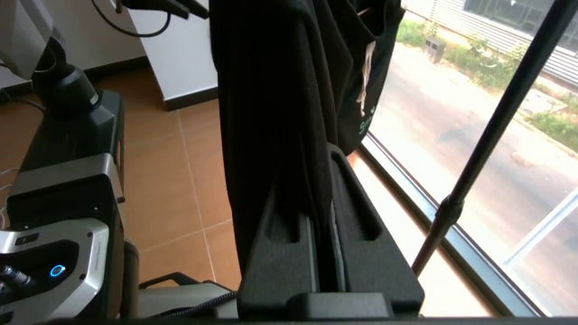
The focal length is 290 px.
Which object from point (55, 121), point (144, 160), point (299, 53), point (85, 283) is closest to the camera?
point (299, 53)

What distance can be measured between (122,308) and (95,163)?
0.740 ft

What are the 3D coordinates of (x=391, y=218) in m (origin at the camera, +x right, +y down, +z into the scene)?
(0.470, 0.255, 1.322)

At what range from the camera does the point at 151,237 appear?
129.7cm

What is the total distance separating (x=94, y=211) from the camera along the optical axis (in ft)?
1.407

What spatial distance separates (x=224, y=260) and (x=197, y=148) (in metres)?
0.759

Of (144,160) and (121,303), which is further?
(144,160)

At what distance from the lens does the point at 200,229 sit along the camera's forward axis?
52.14 inches

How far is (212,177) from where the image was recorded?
5.120ft

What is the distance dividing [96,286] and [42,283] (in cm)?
6.8

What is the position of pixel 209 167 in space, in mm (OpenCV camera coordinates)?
(-435, 26, 1612)

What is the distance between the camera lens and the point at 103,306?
34.9 cm

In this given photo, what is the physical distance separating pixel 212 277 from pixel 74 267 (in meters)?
0.869

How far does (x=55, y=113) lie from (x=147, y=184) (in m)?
1.062

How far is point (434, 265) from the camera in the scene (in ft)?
3.848

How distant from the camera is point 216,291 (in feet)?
2.989

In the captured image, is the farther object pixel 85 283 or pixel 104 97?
pixel 104 97

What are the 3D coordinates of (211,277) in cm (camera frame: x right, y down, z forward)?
(-30.6, 46.3, 117.0)

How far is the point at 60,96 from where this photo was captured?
1.667 feet

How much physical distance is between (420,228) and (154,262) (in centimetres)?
115.2

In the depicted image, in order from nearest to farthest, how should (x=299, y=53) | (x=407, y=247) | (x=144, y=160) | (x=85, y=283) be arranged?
(x=299, y=53) < (x=85, y=283) < (x=407, y=247) < (x=144, y=160)

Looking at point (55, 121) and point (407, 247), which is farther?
point (407, 247)

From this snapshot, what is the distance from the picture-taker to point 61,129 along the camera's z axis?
1.723 feet
